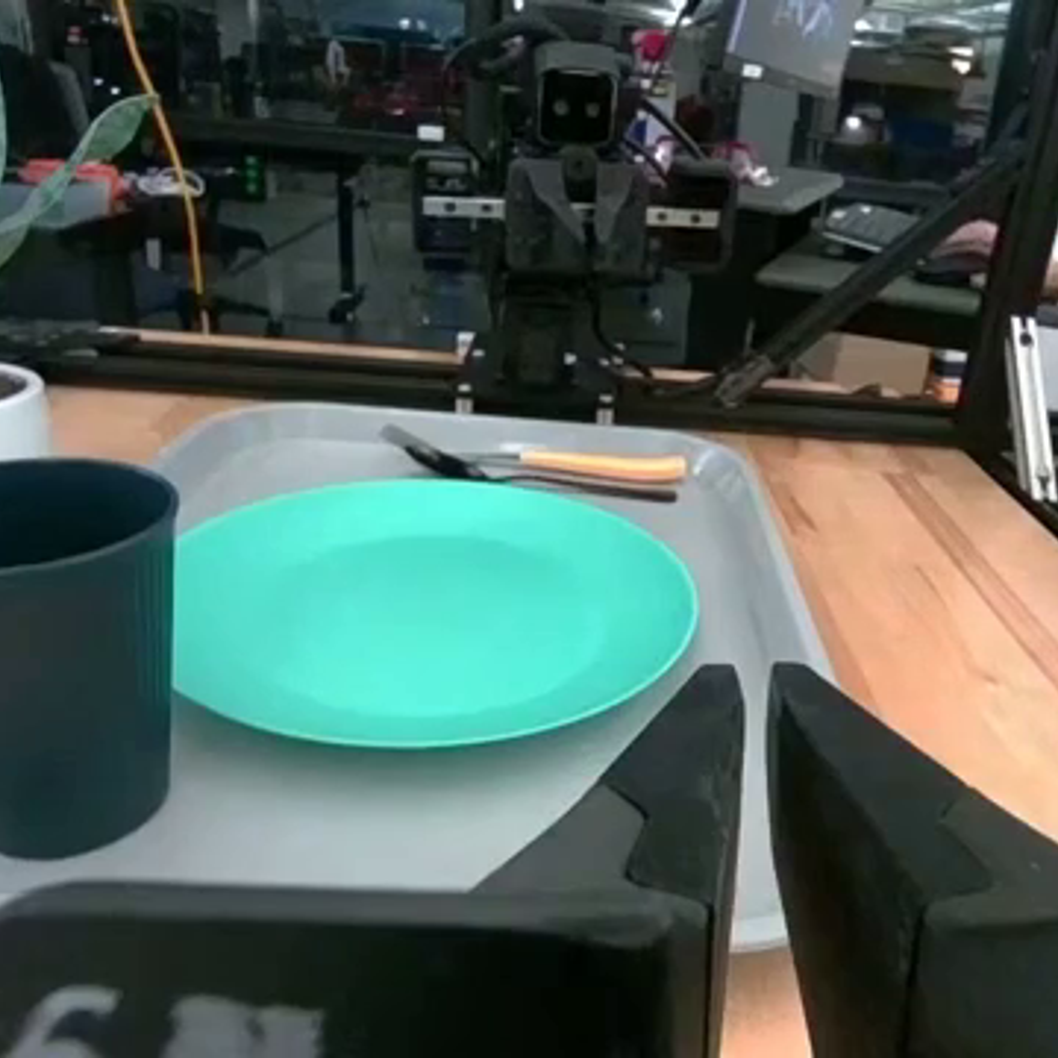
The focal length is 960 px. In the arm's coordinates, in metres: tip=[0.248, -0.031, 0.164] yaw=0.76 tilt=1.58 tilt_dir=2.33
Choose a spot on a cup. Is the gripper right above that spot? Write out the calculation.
Cup: pixel (16, 583)
Going straight down, the gripper lands: below the picture
Error right in the picture ≈ -0.171 m
Error up in the picture ≈ 0.128 m
Picture right, in the arm's axes = (cos(yaw), sin(yaw)) = (cos(0.76), sin(0.76)) = (0.725, 0.689)
Picture up, in the arm's axes = (-sin(yaw), cos(yaw)) = (-0.689, 0.725)
Move = error right · picture right + error up · picture up = -0.171 · (0.725, 0.689) + 0.128 · (-0.689, 0.725) = (-0.212, -0.025) m
New position = tip + move = (0.248, -0.031) + (-0.212, -0.025) = (0.036, -0.056) m
Distance to move = √((-0.212)² + (-0.025)²) = 0.213 m
Lined up (within 0.02 m)? 0.213 ≥ 0.02, so no
